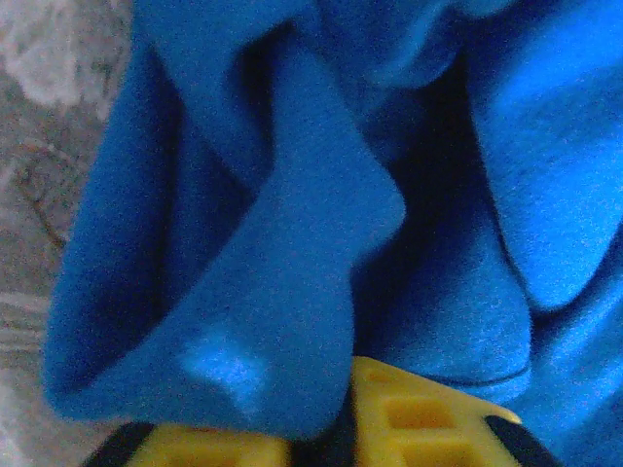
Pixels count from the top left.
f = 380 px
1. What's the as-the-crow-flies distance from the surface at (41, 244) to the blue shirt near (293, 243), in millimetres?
42 mm
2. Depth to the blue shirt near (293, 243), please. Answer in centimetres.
5.1 cm
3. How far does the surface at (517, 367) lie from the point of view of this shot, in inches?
3.2 in
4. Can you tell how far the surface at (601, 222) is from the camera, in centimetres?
7.1 cm
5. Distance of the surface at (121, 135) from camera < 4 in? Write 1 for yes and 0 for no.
1
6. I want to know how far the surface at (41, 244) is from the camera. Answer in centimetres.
6.1 cm
